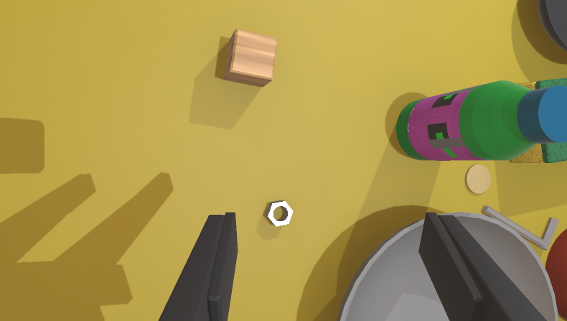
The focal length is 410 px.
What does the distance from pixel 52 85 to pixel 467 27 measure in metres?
0.315

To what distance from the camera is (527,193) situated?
1.173ft

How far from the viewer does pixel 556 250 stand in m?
0.360

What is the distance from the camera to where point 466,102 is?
9.86 inches

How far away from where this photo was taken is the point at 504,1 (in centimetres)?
35.0

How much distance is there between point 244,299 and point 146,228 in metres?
0.084

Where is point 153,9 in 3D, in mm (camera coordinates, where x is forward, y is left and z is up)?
(265, 85, 99)

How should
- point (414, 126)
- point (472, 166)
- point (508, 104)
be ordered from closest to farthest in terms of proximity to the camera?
1. point (508, 104)
2. point (414, 126)
3. point (472, 166)

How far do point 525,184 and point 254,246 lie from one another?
0.244 meters

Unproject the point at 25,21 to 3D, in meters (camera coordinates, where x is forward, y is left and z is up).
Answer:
(0.243, 0.156, 0.084)

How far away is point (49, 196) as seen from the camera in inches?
9.70

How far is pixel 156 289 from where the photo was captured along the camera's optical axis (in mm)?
265

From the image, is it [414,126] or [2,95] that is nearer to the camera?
[2,95]

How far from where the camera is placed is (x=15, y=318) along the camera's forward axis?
9.49 inches

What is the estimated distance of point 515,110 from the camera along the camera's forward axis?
226 mm

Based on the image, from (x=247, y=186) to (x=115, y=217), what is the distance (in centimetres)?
8.8

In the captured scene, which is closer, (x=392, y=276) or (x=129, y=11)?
(x=129, y=11)
